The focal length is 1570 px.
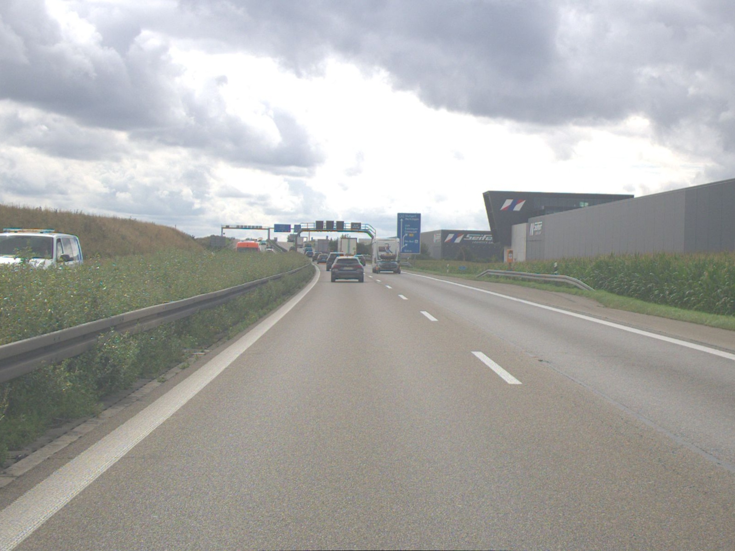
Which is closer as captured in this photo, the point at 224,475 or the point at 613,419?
the point at 224,475

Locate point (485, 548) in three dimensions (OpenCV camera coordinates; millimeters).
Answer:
(635, 1452, 8443)

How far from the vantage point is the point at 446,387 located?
60.6 ft

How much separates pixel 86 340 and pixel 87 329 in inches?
5.4

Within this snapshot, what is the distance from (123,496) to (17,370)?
3.05 metres

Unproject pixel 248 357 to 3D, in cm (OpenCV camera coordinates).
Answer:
(-177, 121, 2332)

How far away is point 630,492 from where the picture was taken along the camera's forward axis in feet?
33.7

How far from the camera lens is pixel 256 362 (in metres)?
22.1

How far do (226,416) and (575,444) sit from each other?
3.69m

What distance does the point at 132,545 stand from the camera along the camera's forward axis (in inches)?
328

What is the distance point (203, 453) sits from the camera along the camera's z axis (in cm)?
1216

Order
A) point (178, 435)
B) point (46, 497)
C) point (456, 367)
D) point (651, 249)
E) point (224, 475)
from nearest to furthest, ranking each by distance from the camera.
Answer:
point (46, 497)
point (224, 475)
point (178, 435)
point (456, 367)
point (651, 249)

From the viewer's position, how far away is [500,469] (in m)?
11.3

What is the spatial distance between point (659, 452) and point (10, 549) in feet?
19.2

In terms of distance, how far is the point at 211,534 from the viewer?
8761mm

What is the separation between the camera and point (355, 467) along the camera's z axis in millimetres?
11345

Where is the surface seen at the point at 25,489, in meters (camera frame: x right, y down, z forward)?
(-2.23, 1.39, 10.28)

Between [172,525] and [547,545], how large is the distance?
6.97 feet

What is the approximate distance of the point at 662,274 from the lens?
218ft

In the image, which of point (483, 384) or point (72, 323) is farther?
point (483, 384)

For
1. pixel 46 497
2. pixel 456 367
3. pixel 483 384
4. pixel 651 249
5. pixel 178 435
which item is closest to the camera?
pixel 46 497

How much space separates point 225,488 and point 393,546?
2272 millimetres

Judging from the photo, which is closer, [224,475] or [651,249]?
[224,475]
